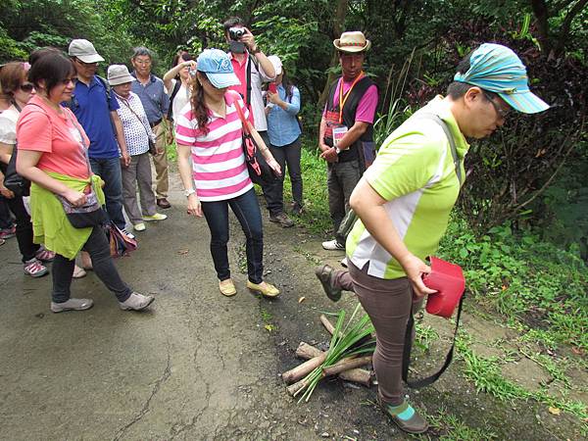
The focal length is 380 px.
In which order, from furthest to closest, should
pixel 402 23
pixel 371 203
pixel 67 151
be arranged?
pixel 402 23
pixel 67 151
pixel 371 203

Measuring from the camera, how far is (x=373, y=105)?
323 centimetres

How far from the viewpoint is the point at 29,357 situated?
247cm

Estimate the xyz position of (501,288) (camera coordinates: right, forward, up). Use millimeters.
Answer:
(1738, 3160, -571)

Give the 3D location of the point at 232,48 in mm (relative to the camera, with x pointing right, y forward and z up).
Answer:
(-601, 3695, 1686)

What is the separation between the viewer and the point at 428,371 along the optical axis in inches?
95.2

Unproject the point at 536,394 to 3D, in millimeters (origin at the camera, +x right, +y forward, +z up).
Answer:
(1457, 2264, -1045)

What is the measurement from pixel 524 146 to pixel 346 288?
218cm

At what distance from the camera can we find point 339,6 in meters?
6.22

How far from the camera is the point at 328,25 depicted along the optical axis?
6.93m

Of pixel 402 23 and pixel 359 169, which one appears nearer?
pixel 359 169

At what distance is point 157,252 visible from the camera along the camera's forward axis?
12.8ft

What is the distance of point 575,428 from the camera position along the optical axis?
2.08 m

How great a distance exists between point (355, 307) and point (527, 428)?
51.2 inches

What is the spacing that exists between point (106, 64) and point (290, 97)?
37.8 feet

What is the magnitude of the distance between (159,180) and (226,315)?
9.39 feet

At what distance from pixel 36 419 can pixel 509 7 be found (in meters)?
4.98

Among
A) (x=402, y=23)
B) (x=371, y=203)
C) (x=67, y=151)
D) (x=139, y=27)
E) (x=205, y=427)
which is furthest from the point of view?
(x=139, y=27)

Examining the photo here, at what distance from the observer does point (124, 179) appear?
13.7ft

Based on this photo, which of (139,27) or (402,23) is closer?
(402,23)

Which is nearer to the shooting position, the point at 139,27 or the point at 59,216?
the point at 59,216

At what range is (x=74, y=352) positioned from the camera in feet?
8.25

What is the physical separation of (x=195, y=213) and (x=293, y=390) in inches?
50.6
